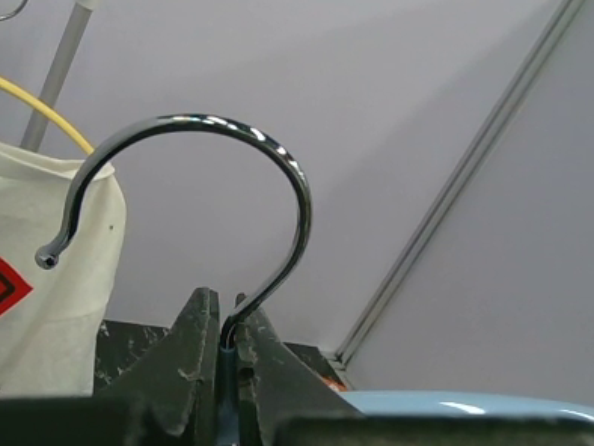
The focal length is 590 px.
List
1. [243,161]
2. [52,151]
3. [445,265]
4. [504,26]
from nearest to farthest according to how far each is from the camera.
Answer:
1. [52,151]
2. [243,161]
3. [504,26]
4. [445,265]

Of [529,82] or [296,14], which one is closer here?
[296,14]

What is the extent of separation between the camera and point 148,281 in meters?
1.021

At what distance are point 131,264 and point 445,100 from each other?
0.652m

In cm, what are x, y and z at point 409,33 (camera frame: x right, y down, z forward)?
(18.7, -31.9, 101.2)

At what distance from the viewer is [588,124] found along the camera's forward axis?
107.4cm

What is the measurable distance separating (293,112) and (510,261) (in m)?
0.496

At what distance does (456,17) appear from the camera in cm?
104.4

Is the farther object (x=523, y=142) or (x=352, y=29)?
(x=523, y=142)

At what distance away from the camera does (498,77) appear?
1165 mm

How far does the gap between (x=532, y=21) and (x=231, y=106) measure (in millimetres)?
610

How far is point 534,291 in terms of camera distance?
3.541 feet

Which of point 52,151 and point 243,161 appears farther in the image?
point 243,161

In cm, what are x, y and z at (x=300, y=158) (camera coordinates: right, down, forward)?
(0.4, -11.3, 104.2)

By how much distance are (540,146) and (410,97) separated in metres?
0.266

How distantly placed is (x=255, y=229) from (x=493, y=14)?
1.879 ft

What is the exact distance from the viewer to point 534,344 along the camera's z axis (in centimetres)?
105.8

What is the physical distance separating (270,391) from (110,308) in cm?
99.5

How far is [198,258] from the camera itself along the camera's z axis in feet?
3.433

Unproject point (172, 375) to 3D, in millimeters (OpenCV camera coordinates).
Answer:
(-19, 23, 87)

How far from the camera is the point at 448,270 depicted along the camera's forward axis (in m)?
1.225

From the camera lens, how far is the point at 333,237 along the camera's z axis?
1.180 m

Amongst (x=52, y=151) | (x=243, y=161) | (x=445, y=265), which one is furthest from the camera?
(x=445, y=265)
